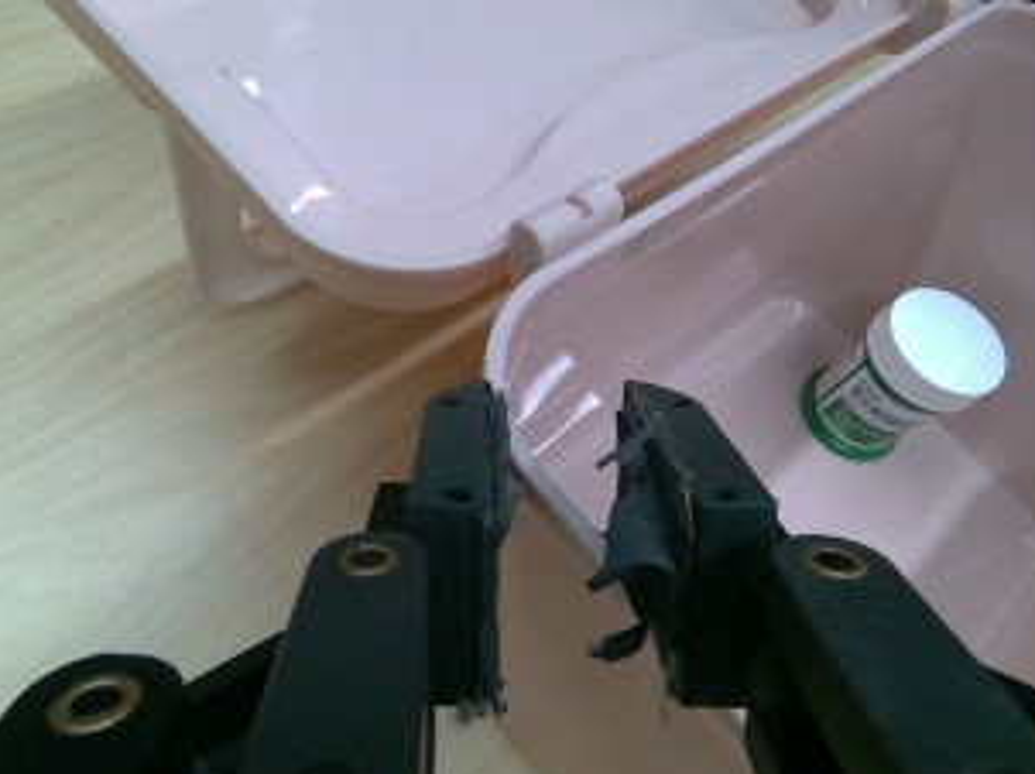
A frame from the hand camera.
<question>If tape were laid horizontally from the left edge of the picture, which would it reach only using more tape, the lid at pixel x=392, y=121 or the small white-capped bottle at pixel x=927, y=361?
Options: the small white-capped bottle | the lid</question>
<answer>the small white-capped bottle</answer>
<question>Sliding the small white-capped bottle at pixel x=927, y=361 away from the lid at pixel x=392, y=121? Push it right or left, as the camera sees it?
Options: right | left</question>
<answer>right</answer>
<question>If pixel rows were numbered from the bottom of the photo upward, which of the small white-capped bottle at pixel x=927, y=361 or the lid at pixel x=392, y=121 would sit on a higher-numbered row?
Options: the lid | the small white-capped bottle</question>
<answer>the lid</answer>
